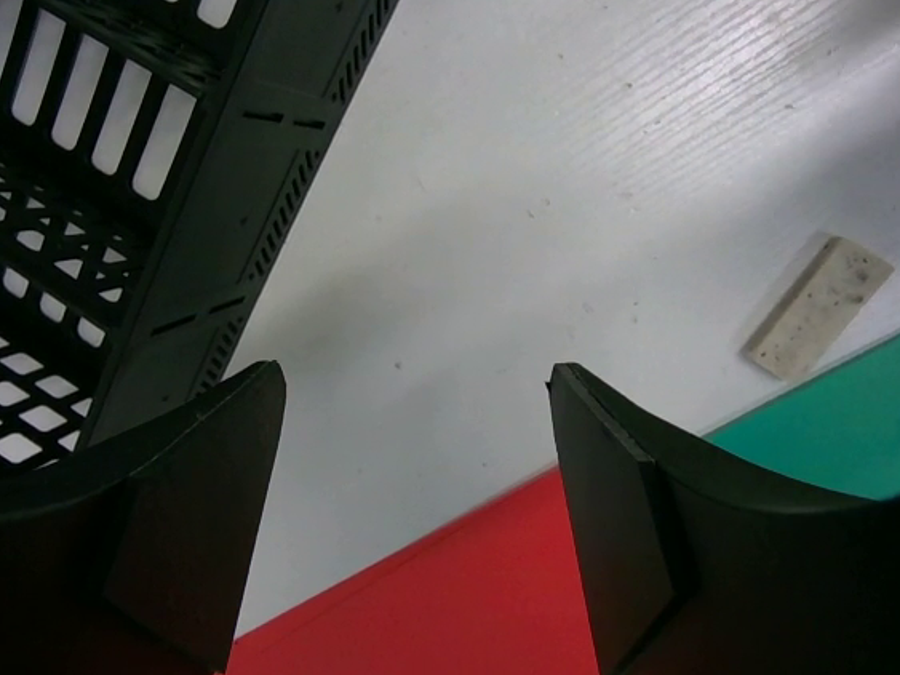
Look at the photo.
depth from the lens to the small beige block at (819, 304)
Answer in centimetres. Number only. 22.3
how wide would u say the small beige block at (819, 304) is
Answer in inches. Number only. 0.9
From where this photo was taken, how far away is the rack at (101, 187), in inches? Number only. 11.1
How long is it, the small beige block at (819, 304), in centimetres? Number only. 5.5
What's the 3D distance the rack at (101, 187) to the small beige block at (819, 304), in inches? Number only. 11.9
